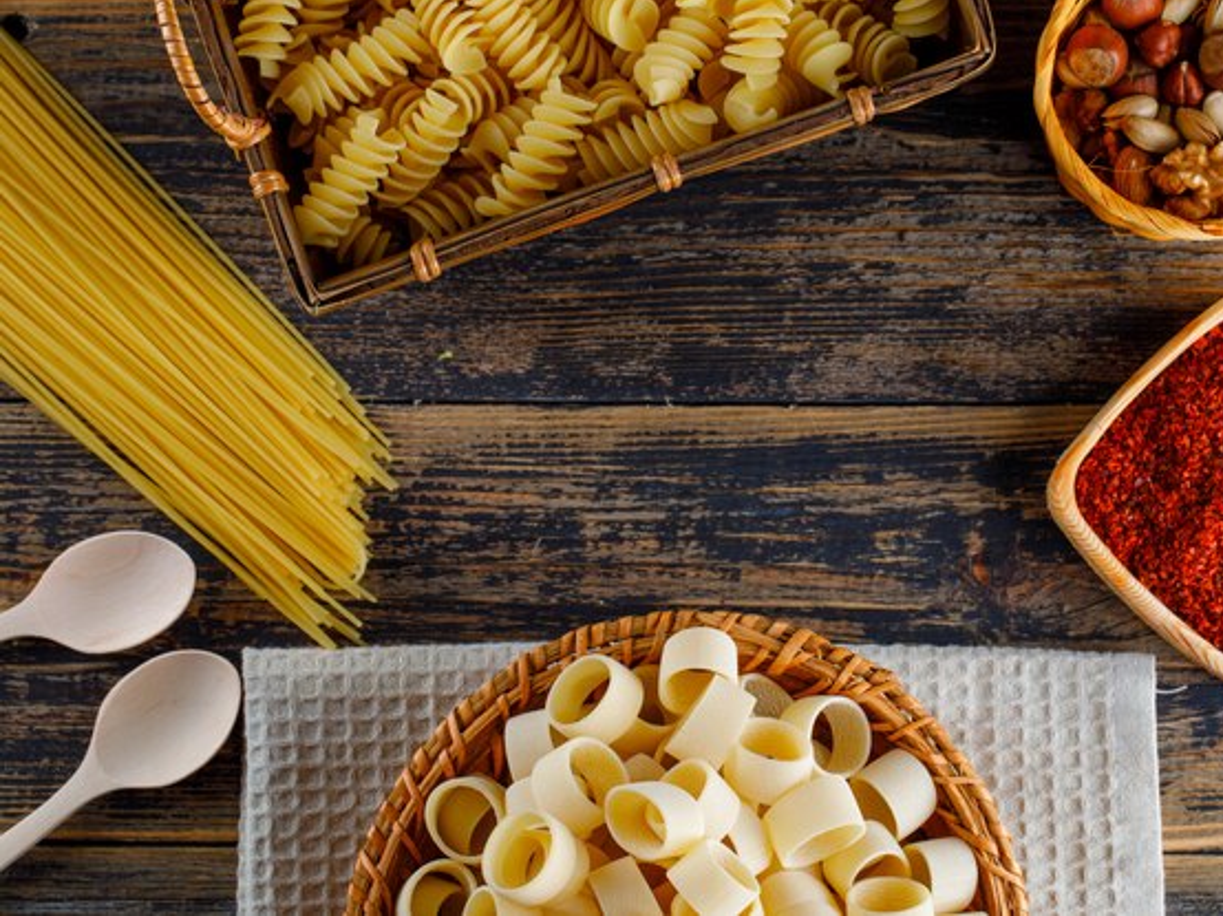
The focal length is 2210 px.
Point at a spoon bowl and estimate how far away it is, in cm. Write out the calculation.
Pixel: (166, 718)
Endpoints: (102, 771), (232, 667)
Span in the image = √((232 − 102)² + (771 − 667)²) = 166 px
Real span ≈ 5.0 cm
Distance = focal length × real span / span in the image = 2210 × 5.0 / 166 = 66.6 cm
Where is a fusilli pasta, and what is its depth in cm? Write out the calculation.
Pixel: (354, 69)
Endpoints: (285, 104), (420, 34)
Span in the image = √((420 − 285)² + (104 − 34)²) = 152 px
Real span ≈ 4.4 cm
Distance = focal length × real span / span in the image = 2210 × 4.4 / 152 = 64.0 cm
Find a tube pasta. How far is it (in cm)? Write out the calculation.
Pixel: (533, 859)
Endpoints: (484, 850), (588, 868)
Span in the image = √((588 − 484)² + (868 − 850)²) = 106 px
Real span ≈ 2.8 cm
Distance = focal length × real span / span in the image = 2210 × 2.8 / 106 = 58.4 cm
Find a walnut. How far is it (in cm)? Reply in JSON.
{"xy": [1204, 168], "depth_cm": 64.8}
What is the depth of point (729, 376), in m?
0.687
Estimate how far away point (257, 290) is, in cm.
67.8
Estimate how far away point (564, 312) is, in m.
0.685
